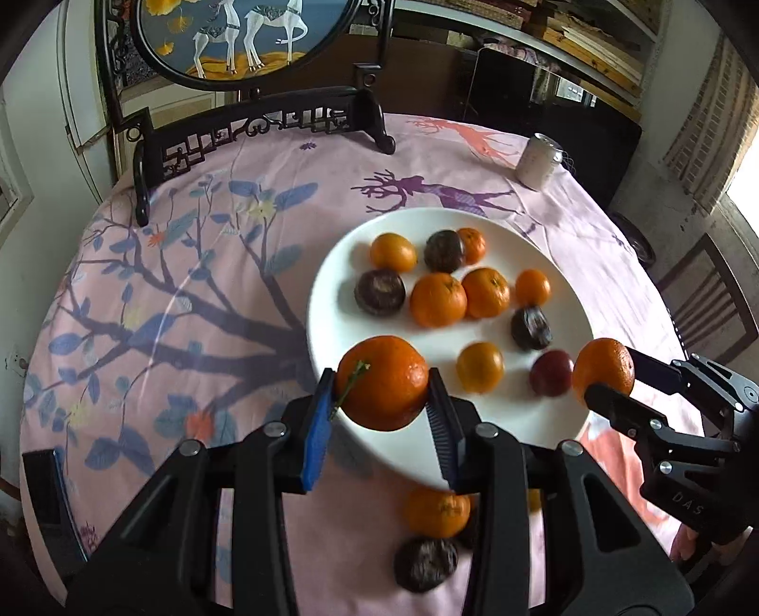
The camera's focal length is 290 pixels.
[request] For the orange at (x=383, y=382) to reach the location of the white plate at (x=328, y=303), what distances along the camera's left/right, up/down and forward/back are needed?
1) right by 4.0 cm / up by 2.8 cm / forward by 11.0 cm
2) right by 4.0 cm / down by 2.8 cm / forward by 11.0 cm
3) left by 4.0 cm / up by 2.8 cm / forward by 11.0 cm
4) left by 4.0 cm / down by 2.8 cm / forward by 11.0 cm
[reply] 3
[request] Is the width of the orange at (x=383, y=382) under 5 cm?
1) Yes
2) No
[reply] 1
